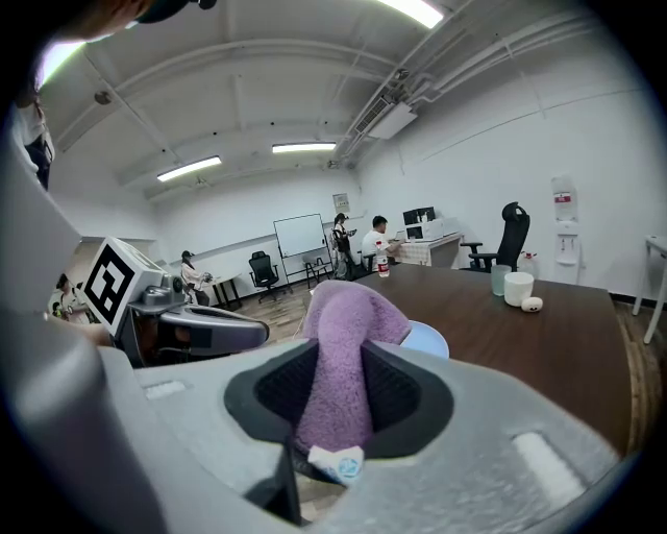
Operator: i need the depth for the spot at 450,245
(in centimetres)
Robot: 220.3 centimetres
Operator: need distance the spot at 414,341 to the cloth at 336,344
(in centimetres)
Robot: 39.5 centimetres
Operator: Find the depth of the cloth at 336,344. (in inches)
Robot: 3.9 inches
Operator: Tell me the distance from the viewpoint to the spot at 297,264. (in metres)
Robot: 4.013 metres
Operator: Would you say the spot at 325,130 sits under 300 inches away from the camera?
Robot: yes
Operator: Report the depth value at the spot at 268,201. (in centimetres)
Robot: 391.2 centimetres
